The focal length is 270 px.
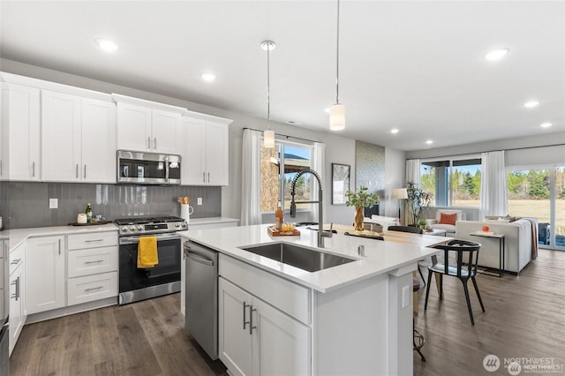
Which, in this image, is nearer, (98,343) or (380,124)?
(98,343)

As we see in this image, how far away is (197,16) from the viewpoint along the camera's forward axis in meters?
2.17

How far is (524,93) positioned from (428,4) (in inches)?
111

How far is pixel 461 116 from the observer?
4.97m

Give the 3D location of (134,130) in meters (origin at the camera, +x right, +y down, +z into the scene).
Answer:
(-1.84, -0.72, 3.41)

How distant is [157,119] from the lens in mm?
3590

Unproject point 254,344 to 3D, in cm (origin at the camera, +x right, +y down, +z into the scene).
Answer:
(-16, 90, 158)

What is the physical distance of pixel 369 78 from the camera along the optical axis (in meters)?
3.32

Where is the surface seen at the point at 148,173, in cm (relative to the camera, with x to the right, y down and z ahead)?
(-172, -19, 352)

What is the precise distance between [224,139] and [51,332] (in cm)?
300

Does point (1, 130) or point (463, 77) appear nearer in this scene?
point (1, 130)

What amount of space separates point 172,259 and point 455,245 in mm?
3245

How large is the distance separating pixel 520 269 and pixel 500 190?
11.2 ft

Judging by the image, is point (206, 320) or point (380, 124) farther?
point (380, 124)

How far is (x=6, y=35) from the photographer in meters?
2.44

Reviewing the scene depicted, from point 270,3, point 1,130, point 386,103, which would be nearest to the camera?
point 1,130

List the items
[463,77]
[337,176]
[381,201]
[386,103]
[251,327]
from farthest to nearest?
[381,201] > [337,176] > [386,103] > [463,77] > [251,327]

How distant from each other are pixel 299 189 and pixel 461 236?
3.08m

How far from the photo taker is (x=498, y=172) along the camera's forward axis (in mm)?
6922

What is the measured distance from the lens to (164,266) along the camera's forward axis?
336cm

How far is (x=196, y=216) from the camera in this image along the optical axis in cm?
431

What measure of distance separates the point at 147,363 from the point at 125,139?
8.10 feet

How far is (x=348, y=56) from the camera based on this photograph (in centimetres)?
278
